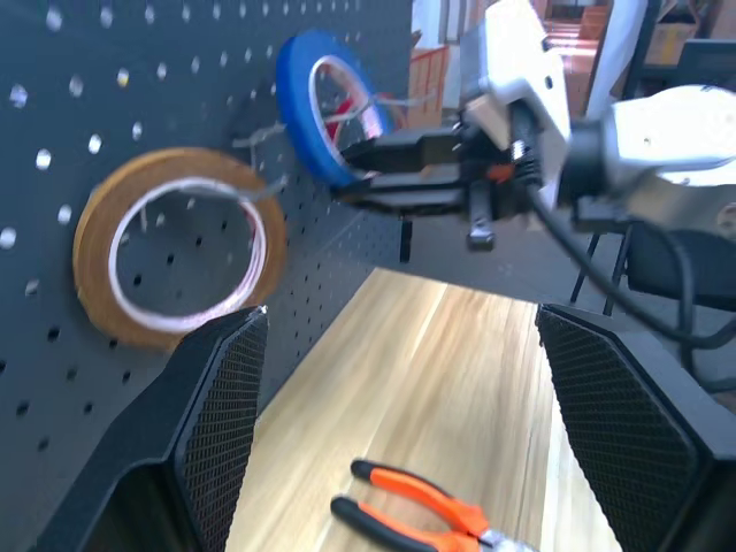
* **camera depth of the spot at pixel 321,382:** 42.1 centimetres
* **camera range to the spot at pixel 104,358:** 21.8 centimetres
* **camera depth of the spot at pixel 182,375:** 7.1 centimetres
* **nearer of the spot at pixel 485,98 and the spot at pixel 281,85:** The spot at pixel 485,98
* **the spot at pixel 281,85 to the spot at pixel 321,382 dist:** 27.2 centimetres
